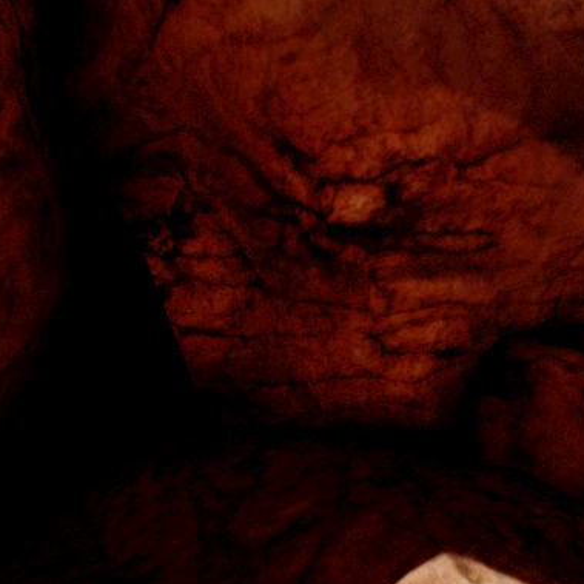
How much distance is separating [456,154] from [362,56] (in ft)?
4.63

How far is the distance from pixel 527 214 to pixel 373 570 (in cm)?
419

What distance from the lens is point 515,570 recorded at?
172 inches

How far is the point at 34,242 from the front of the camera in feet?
16.8

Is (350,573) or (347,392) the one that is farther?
(347,392)

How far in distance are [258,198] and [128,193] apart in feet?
5.72

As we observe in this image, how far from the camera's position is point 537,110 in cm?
526

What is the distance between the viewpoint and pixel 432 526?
16.0ft

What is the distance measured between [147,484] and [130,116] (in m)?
4.52

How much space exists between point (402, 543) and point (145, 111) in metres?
5.62

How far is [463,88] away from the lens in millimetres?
5120

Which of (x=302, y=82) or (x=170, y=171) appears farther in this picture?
(x=170, y=171)

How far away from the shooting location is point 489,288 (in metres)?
6.09

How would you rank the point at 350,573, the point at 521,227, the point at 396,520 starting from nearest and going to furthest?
the point at 350,573 → the point at 396,520 → the point at 521,227

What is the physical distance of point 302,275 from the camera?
634 centimetres

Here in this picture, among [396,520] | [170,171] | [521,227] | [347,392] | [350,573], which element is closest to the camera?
[350,573]

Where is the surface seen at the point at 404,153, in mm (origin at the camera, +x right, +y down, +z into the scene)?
(1231, -1496, 5197)

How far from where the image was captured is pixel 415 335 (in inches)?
237

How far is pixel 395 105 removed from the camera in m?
5.05

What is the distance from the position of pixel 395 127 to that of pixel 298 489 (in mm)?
4225

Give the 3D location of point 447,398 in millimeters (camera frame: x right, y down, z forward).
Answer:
(2224, 1510, 6725)

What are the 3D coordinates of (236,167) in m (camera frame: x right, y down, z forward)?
(-0.62, -1.50, 6.10)

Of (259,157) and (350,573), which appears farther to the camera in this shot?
(259,157)
